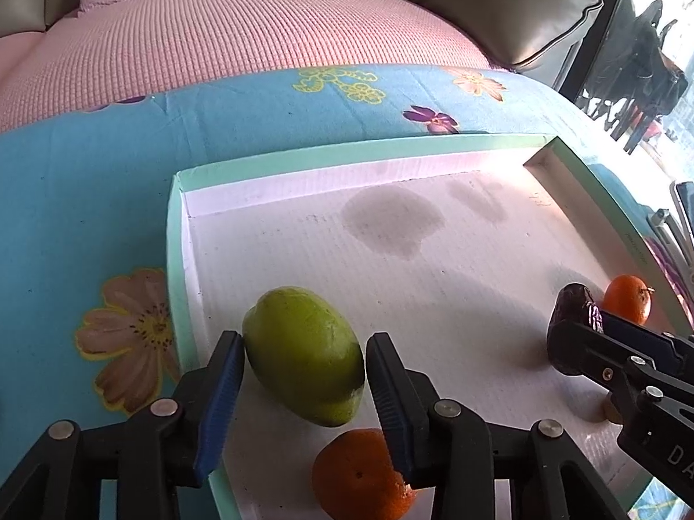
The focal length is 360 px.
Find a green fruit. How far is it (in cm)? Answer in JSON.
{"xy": [303, 349], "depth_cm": 10.4}
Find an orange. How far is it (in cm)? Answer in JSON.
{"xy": [358, 488], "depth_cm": 8.8}
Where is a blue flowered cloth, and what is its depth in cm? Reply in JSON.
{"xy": [29, 242], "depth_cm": 16.3}
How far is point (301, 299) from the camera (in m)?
0.115
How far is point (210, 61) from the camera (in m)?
0.313
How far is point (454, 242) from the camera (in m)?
0.186
